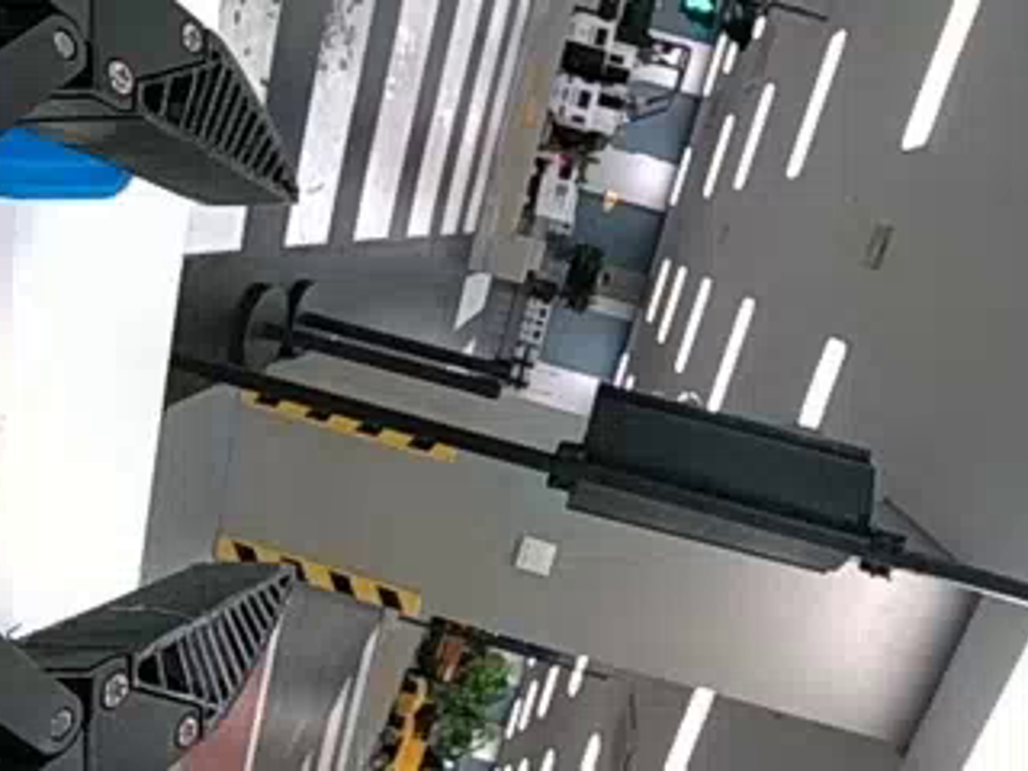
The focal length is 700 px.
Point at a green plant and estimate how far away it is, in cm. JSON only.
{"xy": [467, 698], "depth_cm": 801.0}
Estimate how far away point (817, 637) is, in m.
2.46
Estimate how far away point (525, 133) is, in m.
6.87
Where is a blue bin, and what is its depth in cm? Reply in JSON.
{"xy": [30, 168], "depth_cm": 27.4}
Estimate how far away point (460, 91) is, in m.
4.37
